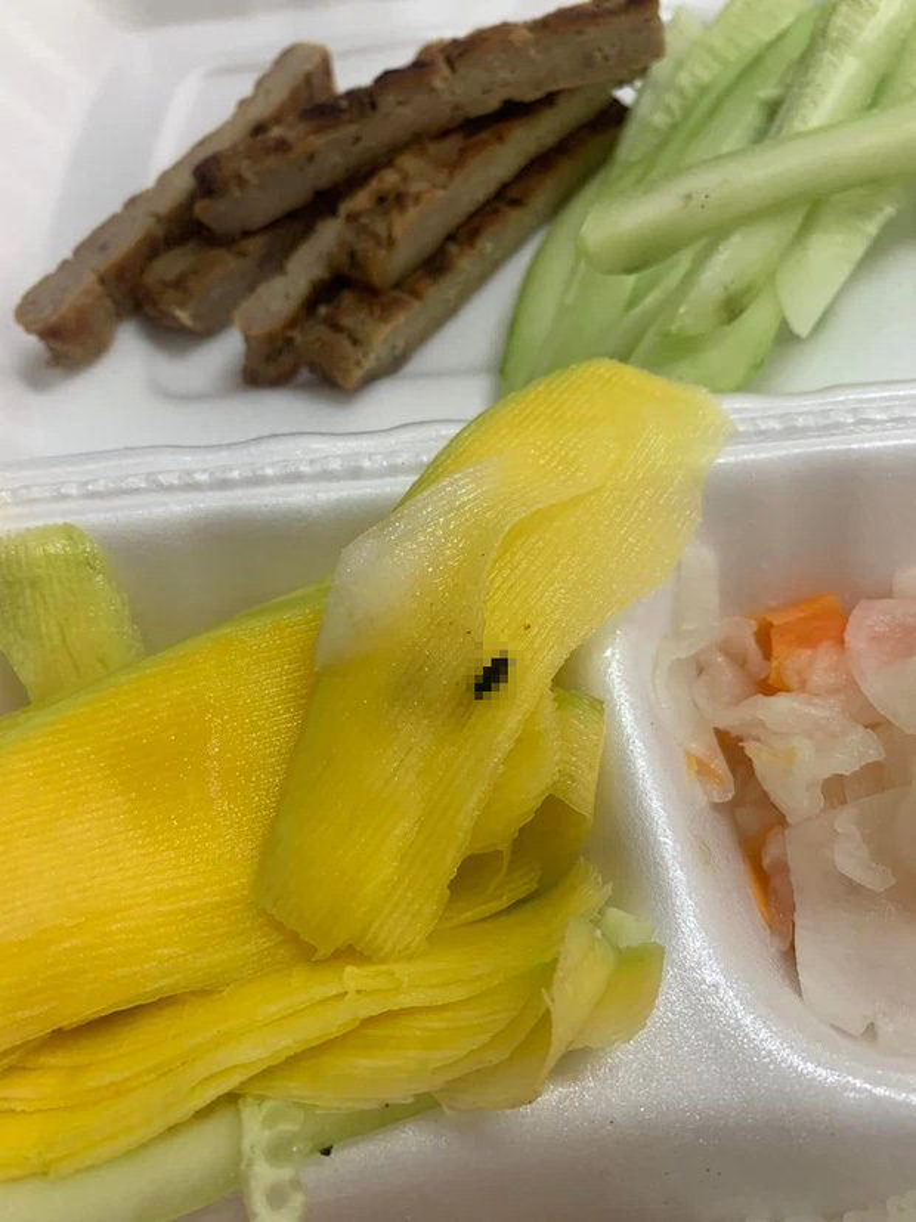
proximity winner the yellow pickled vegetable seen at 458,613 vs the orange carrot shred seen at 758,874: The yellow pickled vegetable.
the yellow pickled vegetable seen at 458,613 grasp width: 2.6 cm.
